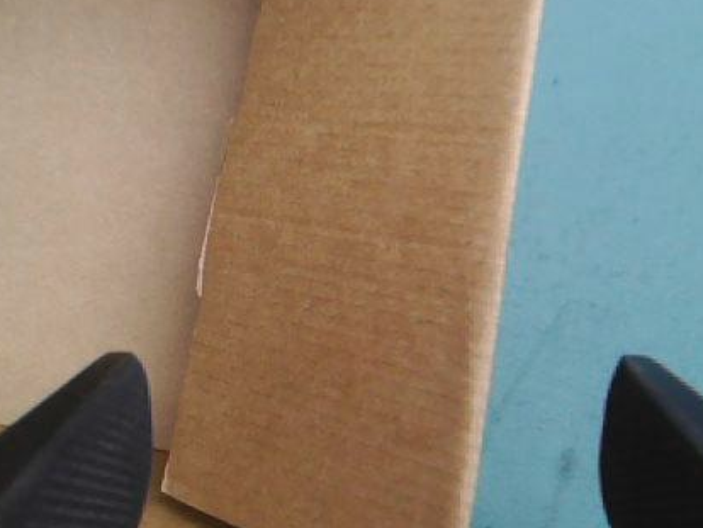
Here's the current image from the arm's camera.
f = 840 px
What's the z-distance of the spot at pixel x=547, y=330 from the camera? 32.5 cm
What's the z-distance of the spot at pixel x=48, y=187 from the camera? 30.9 cm
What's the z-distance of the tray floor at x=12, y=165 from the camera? 30.8 cm
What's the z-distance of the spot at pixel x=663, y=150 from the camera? 33.4 cm
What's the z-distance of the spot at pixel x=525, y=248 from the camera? 32.6 cm
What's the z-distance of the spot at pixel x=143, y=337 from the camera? 31.0 cm
